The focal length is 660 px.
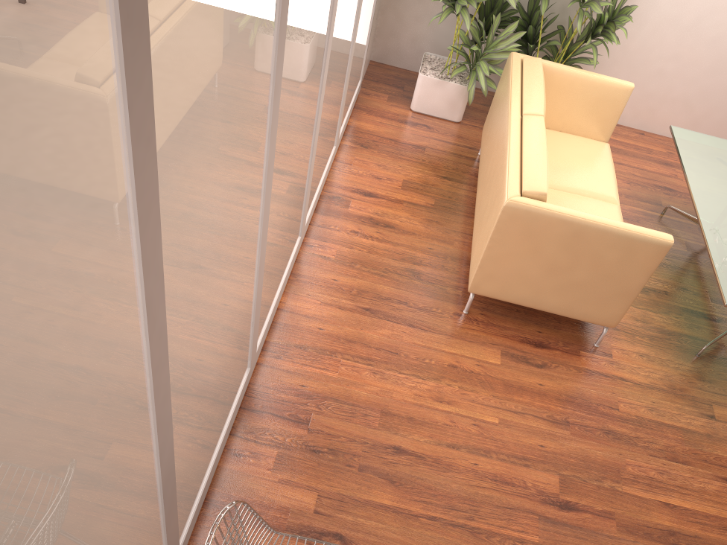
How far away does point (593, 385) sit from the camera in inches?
140

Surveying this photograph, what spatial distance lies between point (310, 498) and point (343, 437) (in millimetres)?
353

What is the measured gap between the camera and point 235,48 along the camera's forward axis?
162 centimetres

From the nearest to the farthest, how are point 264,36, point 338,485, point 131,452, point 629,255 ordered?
point 131,452, point 264,36, point 338,485, point 629,255

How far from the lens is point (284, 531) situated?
2.62 metres

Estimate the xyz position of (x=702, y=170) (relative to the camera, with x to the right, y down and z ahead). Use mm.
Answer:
(2197, -659, 4355)

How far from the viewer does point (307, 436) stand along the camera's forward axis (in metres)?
2.98

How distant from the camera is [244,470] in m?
2.80

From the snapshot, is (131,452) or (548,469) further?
(548,469)

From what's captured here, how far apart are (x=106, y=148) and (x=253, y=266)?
152cm

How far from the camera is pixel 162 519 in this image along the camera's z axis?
78.1 inches

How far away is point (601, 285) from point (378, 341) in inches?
47.8

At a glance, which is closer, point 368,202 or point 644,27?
point 368,202

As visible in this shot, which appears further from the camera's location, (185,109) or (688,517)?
(688,517)

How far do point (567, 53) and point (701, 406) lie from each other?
299 cm

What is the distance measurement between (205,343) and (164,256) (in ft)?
2.14

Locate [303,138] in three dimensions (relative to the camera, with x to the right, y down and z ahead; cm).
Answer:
(-27, -60, 305)

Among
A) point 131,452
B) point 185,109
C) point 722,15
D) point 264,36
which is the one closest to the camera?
point 185,109

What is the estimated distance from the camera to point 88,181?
3.25 ft

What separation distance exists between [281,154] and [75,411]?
63.3 inches

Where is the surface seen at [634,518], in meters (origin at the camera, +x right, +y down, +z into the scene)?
(1.26, 1.14, 2.97)

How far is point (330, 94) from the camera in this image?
3647 mm

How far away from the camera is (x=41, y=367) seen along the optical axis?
3.17ft
